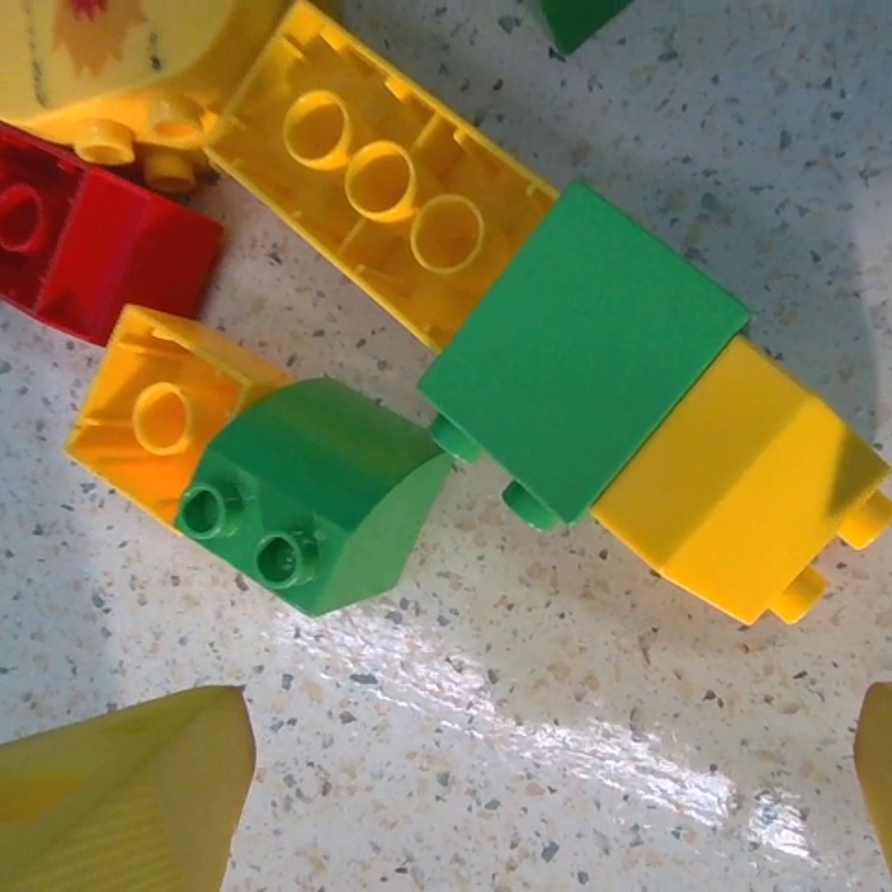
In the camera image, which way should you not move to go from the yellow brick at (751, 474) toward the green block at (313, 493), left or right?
Right.
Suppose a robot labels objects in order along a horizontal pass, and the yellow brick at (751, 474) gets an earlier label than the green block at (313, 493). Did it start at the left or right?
Right.
